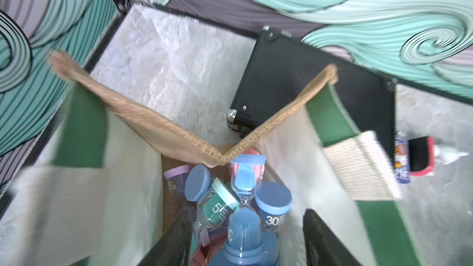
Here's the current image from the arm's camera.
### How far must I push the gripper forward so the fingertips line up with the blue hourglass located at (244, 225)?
2.0 inches

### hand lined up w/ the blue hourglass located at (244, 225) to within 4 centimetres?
no

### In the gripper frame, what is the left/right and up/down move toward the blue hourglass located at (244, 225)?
0.1 inches to the left / 3.5 inches down

